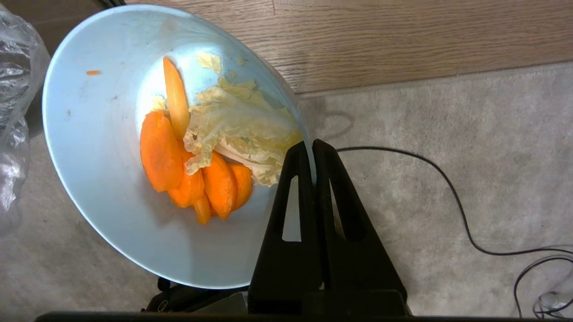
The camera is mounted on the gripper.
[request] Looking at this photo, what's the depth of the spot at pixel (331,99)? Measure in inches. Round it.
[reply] 22in
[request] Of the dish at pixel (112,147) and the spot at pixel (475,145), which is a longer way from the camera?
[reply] The spot at pixel (475,145)
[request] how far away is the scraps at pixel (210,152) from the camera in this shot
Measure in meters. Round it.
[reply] 0.14m
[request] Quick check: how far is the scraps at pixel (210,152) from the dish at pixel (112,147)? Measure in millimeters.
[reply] 51mm
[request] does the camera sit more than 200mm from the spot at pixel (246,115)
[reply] No
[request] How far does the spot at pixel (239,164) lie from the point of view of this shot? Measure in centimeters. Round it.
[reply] 15cm
